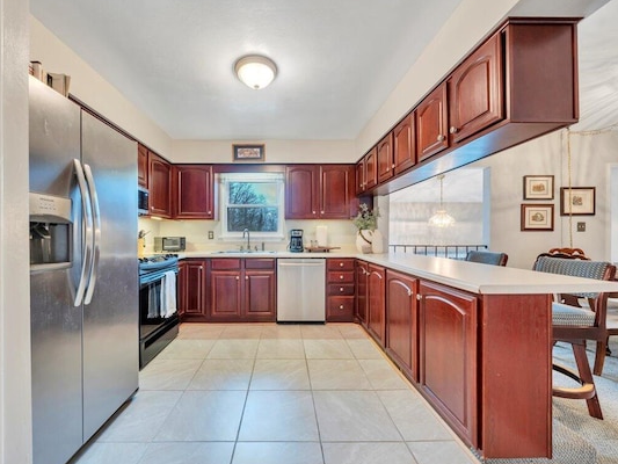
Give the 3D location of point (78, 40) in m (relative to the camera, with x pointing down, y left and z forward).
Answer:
(-1.34, 1.62, 1.95)

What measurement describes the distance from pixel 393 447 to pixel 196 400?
1256 millimetres

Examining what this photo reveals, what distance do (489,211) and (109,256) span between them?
449cm

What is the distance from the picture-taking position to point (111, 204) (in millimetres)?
1654

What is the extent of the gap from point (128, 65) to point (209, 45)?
0.76 m

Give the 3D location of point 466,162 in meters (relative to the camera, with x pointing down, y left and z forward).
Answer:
(-0.53, -1.20, 2.38)

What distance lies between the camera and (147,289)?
247cm

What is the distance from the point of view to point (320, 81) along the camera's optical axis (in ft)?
8.73

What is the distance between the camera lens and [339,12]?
6.09 ft

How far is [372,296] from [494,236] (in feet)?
7.46

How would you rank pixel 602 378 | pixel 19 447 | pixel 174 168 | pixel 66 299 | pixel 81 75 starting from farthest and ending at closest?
pixel 174 168 > pixel 602 378 > pixel 81 75 > pixel 66 299 > pixel 19 447

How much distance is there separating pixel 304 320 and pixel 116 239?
8.28ft

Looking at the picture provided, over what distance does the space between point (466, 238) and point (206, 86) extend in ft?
29.0

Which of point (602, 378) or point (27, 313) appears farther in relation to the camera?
point (602, 378)

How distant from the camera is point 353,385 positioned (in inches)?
86.5

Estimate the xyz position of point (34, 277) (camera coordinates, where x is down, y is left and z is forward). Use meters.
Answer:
(0.19, 1.14, 1.11)

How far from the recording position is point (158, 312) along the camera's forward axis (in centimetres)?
264

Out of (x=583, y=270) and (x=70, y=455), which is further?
(x=583, y=270)

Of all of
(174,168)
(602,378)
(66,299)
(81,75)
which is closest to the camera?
(66,299)

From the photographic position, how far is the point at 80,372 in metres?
1.37

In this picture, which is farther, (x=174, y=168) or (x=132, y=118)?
(x=174, y=168)

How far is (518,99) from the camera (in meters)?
1.51

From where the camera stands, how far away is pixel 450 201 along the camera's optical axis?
9097 millimetres
